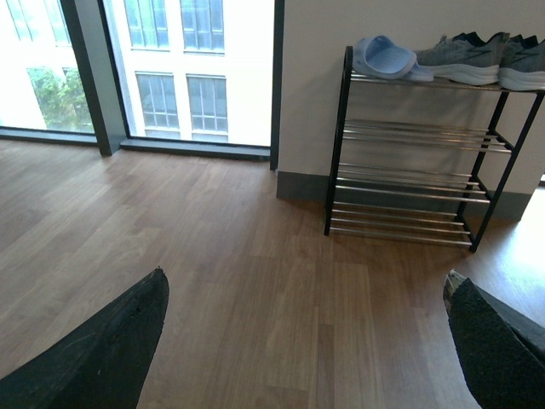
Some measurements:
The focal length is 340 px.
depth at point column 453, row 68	805 mm
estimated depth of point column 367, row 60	836 mm
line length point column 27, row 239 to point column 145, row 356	1237 mm
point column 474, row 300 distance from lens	85 mm
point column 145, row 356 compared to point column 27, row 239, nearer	point column 145, row 356
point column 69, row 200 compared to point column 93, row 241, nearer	point column 93, row 241
